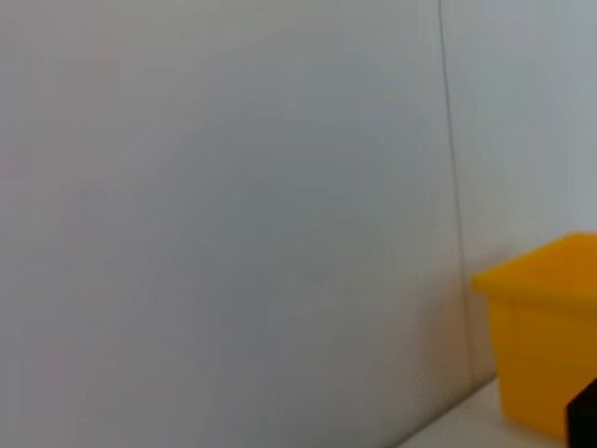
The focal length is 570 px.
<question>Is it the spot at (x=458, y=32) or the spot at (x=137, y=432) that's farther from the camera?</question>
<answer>The spot at (x=458, y=32).</answer>
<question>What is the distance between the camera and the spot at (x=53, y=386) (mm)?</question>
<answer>296 mm.</answer>
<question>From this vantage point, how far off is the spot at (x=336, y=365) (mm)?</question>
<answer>412 mm.</answer>
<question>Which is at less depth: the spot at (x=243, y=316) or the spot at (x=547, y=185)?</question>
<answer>The spot at (x=243, y=316).</answer>
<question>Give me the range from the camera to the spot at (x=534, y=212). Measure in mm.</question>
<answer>552 mm.</answer>
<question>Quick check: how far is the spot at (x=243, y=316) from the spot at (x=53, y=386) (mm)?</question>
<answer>116 mm.</answer>
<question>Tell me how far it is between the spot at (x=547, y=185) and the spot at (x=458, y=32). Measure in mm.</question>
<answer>188 mm.</answer>
